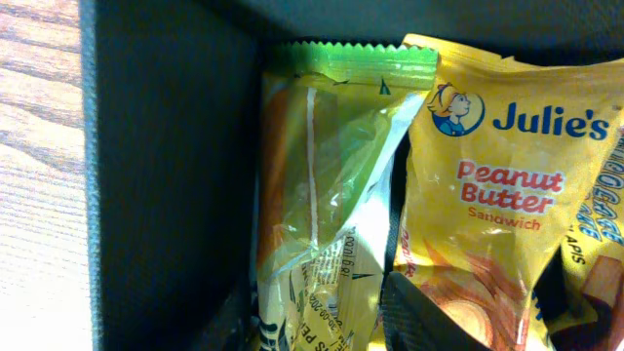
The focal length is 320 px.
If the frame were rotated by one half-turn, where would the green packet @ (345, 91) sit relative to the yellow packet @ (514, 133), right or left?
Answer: right
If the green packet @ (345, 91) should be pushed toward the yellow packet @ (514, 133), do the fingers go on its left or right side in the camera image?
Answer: left
